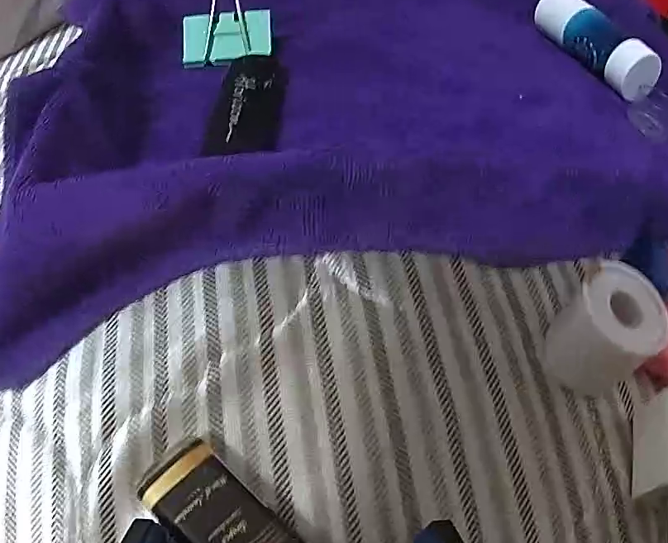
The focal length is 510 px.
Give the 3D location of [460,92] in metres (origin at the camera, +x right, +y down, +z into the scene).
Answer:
(0.058, -0.085, 0.221)

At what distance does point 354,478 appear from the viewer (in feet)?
0.396

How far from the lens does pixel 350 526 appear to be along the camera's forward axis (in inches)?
4.44

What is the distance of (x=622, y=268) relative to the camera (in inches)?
5.18

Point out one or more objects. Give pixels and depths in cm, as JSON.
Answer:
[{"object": "striped bed", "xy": [384, 420], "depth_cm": 13.1}]

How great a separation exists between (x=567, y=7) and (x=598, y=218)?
0.177 meters

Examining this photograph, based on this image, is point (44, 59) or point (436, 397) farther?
point (44, 59)

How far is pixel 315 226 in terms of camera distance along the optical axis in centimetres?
15.0

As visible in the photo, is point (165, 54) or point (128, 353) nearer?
point (128, 353)

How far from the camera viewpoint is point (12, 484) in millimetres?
112

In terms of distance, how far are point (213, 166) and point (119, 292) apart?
1.92 inches

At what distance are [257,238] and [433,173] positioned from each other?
5.5 cm

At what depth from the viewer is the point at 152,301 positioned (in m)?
0.150

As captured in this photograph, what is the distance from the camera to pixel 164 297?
0.497ft

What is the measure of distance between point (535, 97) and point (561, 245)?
105 millimetres

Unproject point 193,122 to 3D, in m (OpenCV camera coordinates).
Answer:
(-0.055, -0.063, 0.197)

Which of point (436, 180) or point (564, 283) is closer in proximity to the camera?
point (436, 180)

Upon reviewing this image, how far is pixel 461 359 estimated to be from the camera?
0.143 meters
